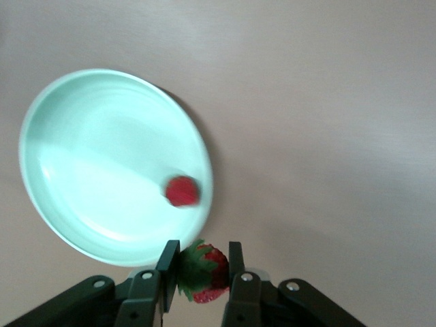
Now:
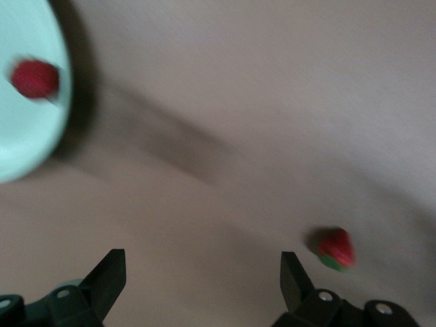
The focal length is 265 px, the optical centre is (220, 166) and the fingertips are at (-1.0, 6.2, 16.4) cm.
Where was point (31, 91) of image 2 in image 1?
[179, 202]
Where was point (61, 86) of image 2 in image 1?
[202, 194]
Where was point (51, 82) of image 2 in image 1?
[195, 194]
